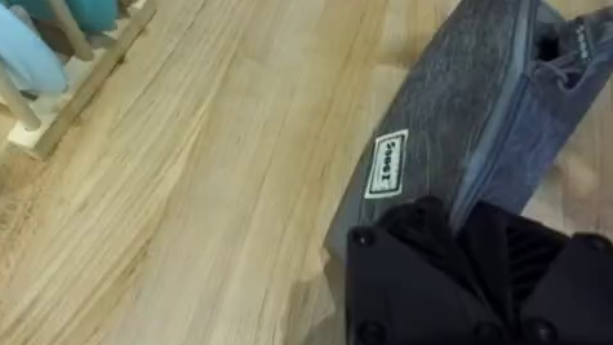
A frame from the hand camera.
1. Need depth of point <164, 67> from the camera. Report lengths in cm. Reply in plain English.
About 30.1 centimeters.
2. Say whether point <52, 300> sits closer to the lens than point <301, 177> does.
yes
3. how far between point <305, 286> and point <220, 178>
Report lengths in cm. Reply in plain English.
It's about 7.7 centimeters.
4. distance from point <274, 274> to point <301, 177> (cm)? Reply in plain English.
5.9 centimeters or so.
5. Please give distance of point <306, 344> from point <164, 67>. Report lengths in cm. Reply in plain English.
18.7 centimeters
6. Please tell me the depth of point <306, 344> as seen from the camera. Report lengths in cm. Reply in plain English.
Roughly 23.3 centimeters from the viewpoint.
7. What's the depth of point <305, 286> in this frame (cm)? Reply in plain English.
24.6 centimeters or so.
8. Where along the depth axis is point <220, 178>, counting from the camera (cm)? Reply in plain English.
Roughly 26.9 centimeters from the viewpoint.
